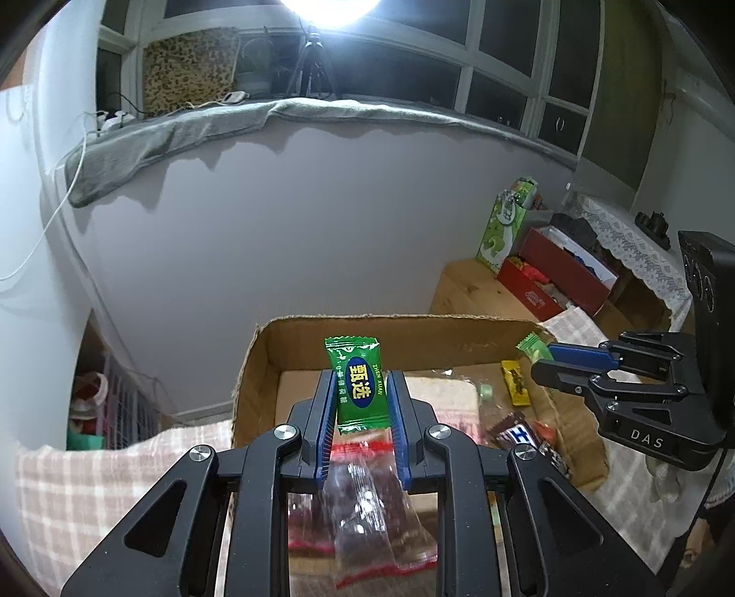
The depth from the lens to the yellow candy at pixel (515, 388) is 23 cm.
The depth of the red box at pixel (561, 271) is 66 cm.
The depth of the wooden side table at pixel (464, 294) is 79 cm.
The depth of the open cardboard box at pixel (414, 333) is 23 cm.
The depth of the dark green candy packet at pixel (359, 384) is 12 cm.
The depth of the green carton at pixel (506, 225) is 75 cm.
